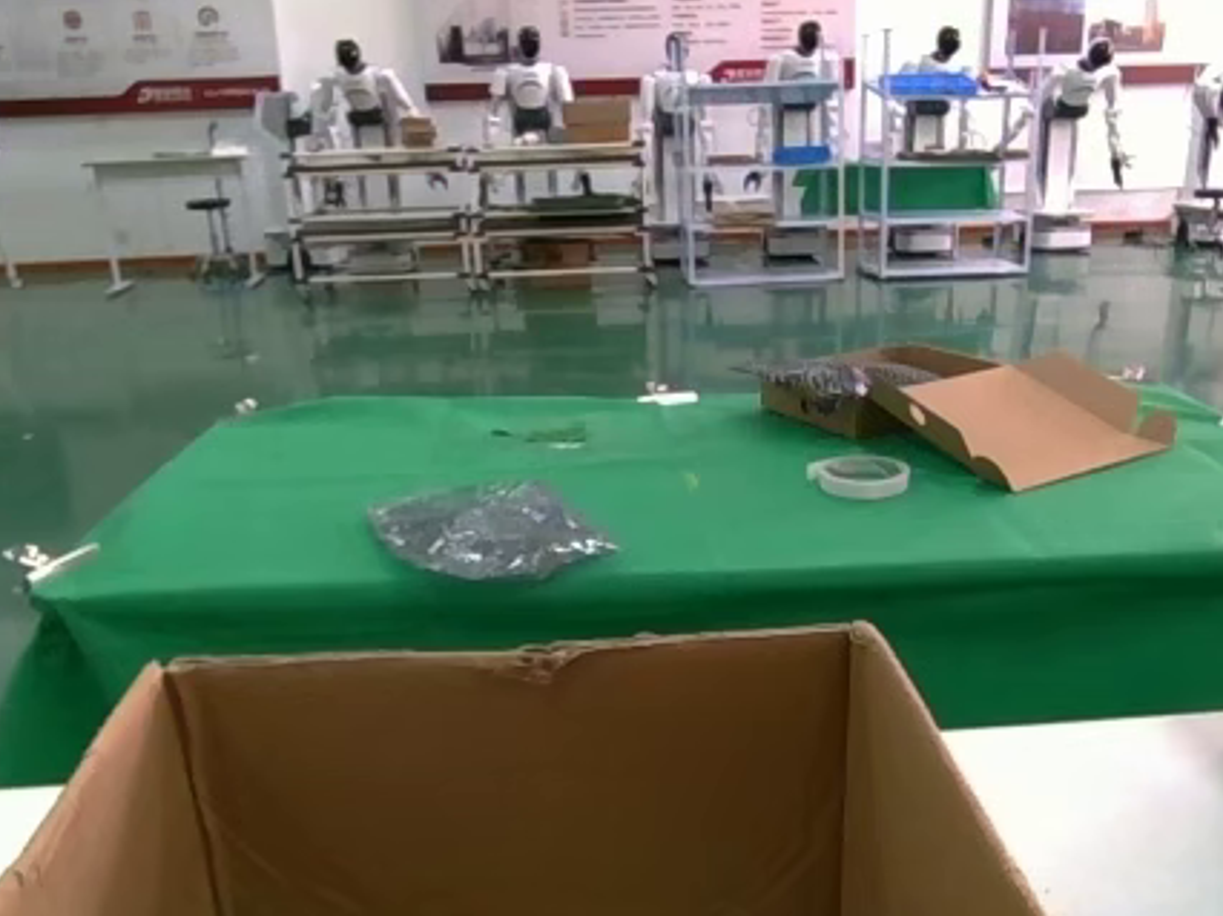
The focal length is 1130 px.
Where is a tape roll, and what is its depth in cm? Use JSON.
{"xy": [856, 478], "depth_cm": 108.3}
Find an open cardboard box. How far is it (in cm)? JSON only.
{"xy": [986, 403], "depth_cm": 117.1}
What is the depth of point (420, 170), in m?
6.359
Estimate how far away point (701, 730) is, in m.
0.387
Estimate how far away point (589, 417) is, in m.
1.319
